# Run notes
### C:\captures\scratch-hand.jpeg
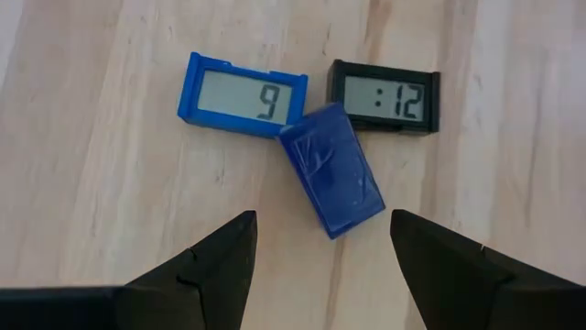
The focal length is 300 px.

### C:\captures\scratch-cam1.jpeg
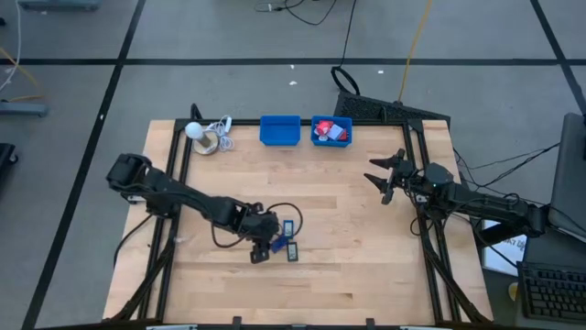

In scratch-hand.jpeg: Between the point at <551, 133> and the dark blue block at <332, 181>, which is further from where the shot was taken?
the point at <551, 133>
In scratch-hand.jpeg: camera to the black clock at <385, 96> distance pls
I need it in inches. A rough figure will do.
7 inches
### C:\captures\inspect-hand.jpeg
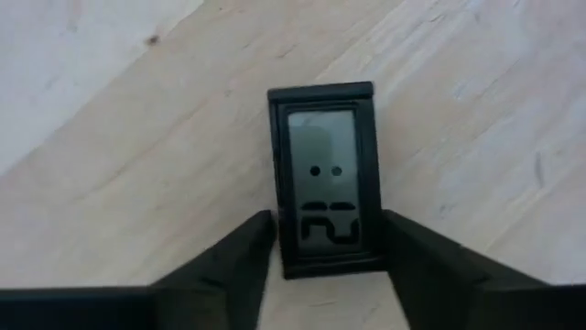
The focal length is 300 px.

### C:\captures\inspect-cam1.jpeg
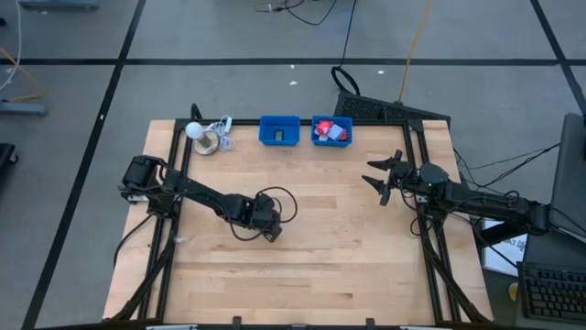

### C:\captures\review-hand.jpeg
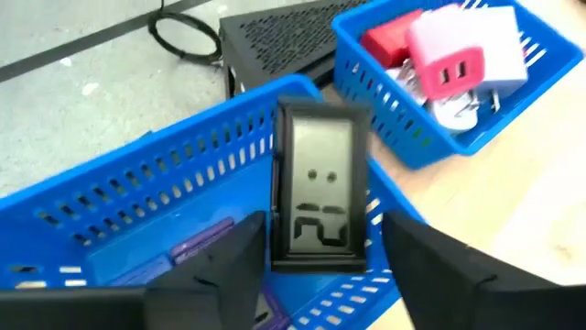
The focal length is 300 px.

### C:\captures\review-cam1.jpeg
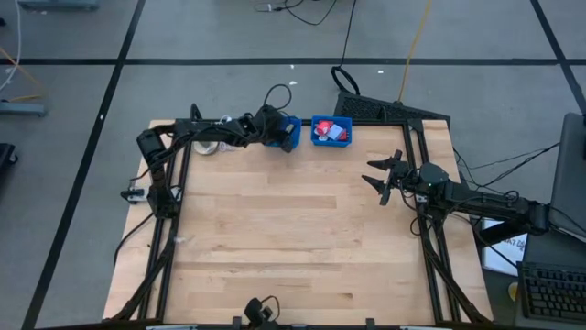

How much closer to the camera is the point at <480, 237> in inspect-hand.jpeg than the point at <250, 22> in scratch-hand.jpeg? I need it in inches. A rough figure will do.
2 inches
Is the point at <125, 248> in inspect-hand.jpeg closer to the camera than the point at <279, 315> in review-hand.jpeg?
yes
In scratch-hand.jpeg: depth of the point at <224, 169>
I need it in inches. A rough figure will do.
7 inches
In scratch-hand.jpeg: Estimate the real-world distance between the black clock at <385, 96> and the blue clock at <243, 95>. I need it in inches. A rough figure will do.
3 inches
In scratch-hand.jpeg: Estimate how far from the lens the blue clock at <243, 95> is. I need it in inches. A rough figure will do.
6 inches
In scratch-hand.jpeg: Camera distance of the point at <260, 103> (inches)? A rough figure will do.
6 inches
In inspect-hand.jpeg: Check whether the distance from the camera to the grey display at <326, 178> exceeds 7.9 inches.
no
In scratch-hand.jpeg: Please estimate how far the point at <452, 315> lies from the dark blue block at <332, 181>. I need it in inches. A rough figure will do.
3 inches
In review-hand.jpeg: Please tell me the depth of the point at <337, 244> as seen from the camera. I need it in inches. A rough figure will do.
4 inches
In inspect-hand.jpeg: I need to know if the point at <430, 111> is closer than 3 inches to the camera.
no
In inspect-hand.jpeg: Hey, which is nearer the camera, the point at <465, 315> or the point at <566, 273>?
the point at <465, 315>
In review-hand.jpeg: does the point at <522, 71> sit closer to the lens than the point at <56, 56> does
yes
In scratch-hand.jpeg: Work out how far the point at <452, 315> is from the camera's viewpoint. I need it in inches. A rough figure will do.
3 inches
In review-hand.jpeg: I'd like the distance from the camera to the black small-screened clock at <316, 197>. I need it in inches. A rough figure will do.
4 inches
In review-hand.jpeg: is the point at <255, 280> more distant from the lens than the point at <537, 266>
no
